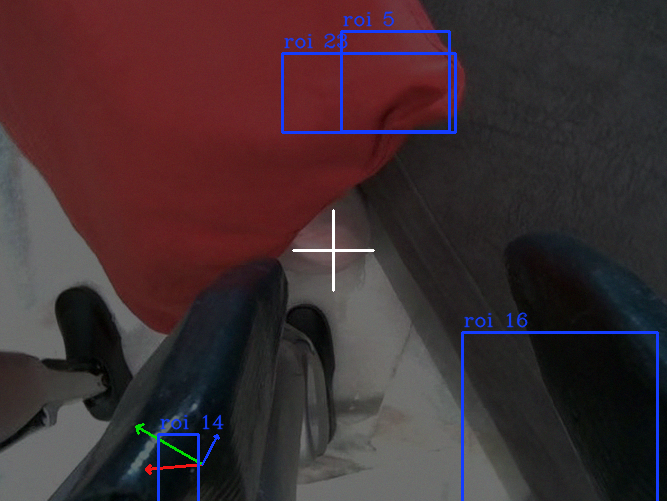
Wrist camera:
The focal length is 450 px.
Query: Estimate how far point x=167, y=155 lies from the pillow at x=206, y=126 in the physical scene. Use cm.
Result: 2.5 centimetres
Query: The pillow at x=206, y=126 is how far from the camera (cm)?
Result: 17.0 centimetres
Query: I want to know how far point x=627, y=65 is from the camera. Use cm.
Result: 17.4 centimetres
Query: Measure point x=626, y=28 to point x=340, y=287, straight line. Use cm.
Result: 48.9 centimetres
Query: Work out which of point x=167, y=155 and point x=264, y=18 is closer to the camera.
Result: point x=264, y=18
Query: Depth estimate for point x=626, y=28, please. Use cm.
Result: 17.3 centimetres
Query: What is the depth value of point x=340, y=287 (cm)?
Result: 63.1 centimetres
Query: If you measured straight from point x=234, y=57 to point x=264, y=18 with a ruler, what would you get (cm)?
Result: 1.7 centimetres
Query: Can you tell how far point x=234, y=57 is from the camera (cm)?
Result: 15.9 centimetres
